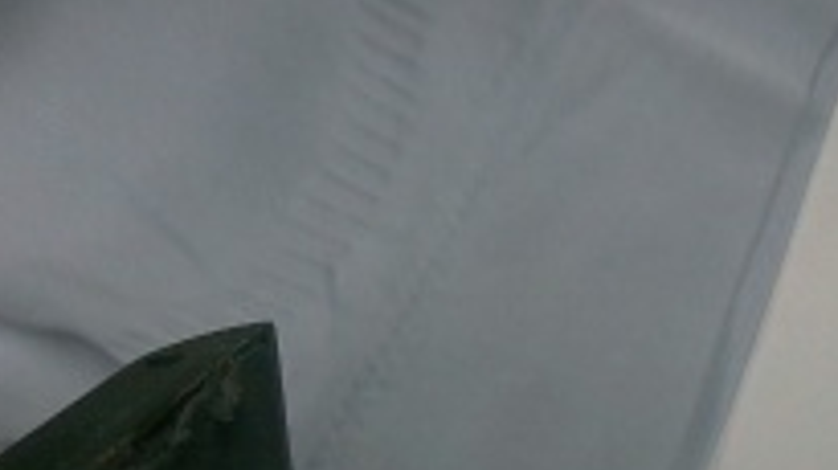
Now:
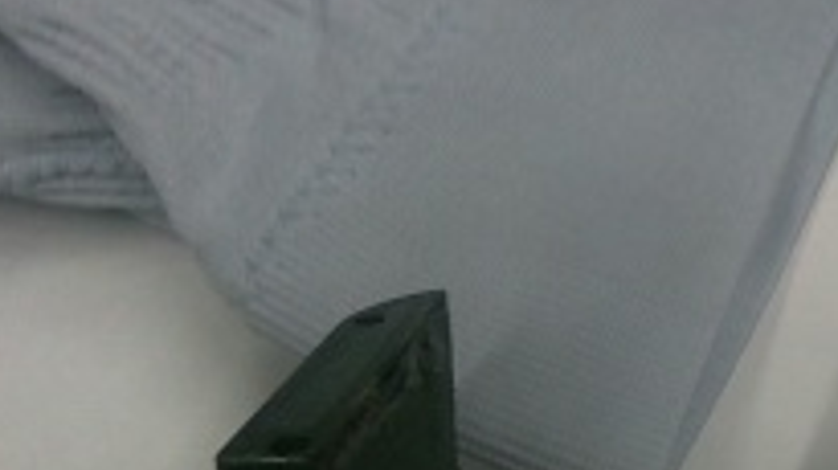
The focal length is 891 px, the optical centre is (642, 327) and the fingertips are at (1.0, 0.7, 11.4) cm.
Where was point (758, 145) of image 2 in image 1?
[682, 356]
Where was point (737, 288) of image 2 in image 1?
out of view
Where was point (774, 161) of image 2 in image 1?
[697, 367]
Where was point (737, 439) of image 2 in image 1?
out of view
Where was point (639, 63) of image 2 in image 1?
[581, 300]
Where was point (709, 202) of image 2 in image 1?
[641, 412]
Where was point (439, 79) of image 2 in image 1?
[423, 338]
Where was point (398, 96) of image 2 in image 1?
[393, 355]
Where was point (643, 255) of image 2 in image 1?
[588, 464]
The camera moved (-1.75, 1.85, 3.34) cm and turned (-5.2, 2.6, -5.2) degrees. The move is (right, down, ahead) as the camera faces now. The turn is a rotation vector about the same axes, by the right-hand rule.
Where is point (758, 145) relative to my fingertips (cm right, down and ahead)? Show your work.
Match in image 1: (682, 356)
Lens distortion: small
Without the rotation = (682, 356) rotated by (5.2, -2.6, 5.2) degrees = (642, 277)
Disparity in y = 277 - 145 = 132 px
Pixels from centre = 277 - 327 = -50 px
Depth = (focal length * move down - pixels from centre * move ahead) / disparity = (891 * 1.85 - (-50) * 3.34) / 132 = (1648.35 - (-167)) / 132 = 1815.35 / 132 = 13.8 cm
Right of the camera = (x - centre x) * depth / focal length = (758 - 642) * 13.8 / 891 = 1.8 cm
Down from the camera = (y - centre y) * depth / focal length = (145 - 327) * 13.8 / 891 = -2.8 cm
From the fingertips = (right, down, depth) - fingertips = (1.8, -2.8, 13.8) - (1.0, 0.7, 11.4) = (0.8, -3.5, 2.4) cm
Would the fingertips close on that exact spot? no
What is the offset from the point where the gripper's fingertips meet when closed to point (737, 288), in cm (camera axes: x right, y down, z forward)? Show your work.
Match in image 1: out of view, so can't triangulate
Estimated depth ~ 12.6 cm
Right of the camera = (x - centre x) * depth / focal length = (737 - 642) * 12.6 / 891 = 1.3 cm
Down from the camera = (y - centre y) * depth / focal length = (288 - 327) * 12.6 / 891 = -0.6 cm
From the fingertips = (right, down, depth) - fingertips = (1.3, -0.6, 12.6) - (1.0, 0.7, 11.4) = (0.3, -1.3, 1.2) cm
Would the fingertips close on that exact spot? no
